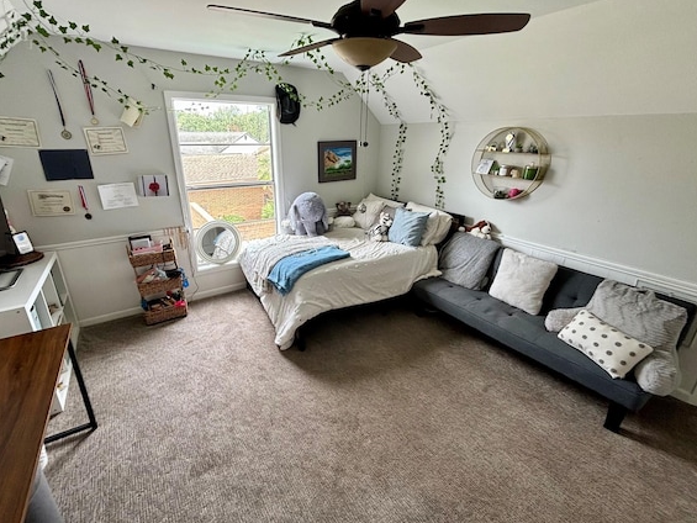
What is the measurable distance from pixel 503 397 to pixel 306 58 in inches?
124

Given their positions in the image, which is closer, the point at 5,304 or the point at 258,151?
the point at 5,304

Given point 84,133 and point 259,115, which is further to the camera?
point 259,115

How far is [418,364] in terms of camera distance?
243 centimetres

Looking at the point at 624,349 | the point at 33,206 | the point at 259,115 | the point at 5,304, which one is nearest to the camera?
the point at 5,304

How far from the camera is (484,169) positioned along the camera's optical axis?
2934 millimetres

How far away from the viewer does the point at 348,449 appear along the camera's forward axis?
5.80 ft

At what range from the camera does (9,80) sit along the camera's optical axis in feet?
6.68

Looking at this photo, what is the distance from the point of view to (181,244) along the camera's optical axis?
301 centimetres

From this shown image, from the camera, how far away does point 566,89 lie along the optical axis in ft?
7.29

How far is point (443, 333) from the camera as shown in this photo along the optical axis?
282 centimetres

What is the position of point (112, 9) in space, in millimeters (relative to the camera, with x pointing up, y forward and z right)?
(1417, 1669, -1323)

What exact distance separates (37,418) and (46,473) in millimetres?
885

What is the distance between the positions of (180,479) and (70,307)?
1958 millimetres

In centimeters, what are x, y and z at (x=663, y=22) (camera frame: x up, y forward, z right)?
(115, 159, 151)

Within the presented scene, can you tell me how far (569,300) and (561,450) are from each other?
107 centimetres

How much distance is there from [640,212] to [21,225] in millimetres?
4442

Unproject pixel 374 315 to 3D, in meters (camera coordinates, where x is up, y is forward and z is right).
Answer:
(-0.50, 3.07, 0.23)

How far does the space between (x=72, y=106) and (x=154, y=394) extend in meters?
2.21

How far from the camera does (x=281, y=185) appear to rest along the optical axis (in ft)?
11.2

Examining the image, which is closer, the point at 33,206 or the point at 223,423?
the point at 223,423

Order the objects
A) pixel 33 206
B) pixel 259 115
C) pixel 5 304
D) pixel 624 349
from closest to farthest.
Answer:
pixel 5 304
pixel 624 349
pixel 33 206
pixel 259 115

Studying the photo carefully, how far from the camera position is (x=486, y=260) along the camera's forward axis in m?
2.88
